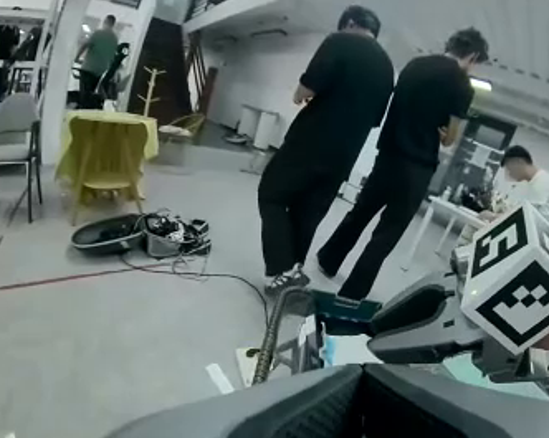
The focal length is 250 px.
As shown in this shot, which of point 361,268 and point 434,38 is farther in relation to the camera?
point 434,38

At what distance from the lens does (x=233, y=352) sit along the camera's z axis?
1.060 m

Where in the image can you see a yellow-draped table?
[108, 149]

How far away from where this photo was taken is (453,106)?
0.977 m

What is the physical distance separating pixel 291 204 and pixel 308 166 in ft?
0.746

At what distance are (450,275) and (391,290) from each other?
6.046 ft

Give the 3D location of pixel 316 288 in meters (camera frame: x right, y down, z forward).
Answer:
(0.266, 0.464, 1.616)

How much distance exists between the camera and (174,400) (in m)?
0.807

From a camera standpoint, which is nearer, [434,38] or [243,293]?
[243,293]

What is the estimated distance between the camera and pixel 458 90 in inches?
36.56

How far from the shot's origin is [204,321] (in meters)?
1.196

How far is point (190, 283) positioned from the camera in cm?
143.1

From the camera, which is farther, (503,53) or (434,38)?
(434,38)

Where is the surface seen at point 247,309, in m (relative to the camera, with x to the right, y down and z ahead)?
(-0.161, 0.481, 1.329)

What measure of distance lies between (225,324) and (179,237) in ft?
2.180

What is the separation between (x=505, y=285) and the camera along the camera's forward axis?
0.103m

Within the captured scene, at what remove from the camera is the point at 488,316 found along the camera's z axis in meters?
0.112

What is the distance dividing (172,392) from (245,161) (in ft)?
12.315
